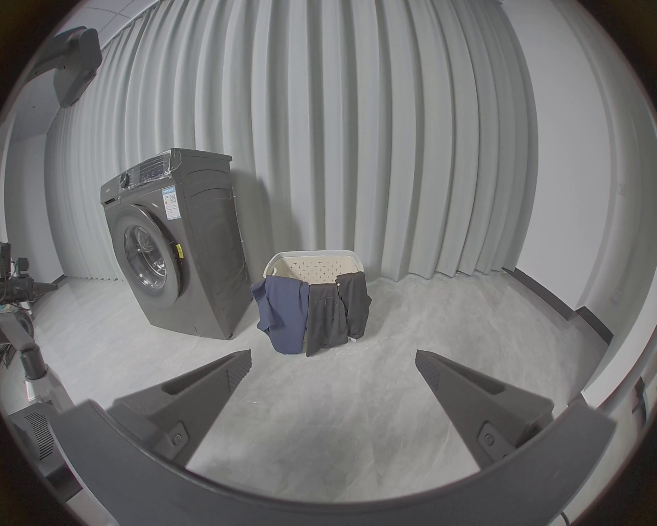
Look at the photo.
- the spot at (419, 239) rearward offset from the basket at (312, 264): 28.7 cm.
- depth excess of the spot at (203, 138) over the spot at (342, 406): 26.7 cm.
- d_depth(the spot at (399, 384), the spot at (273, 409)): 7.4 cm.
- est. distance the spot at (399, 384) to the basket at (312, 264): 64.6 cm.
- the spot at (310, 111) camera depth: 75.7 cm.
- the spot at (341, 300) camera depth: 62.8 cm.
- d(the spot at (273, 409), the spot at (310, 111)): 132.7 cm.
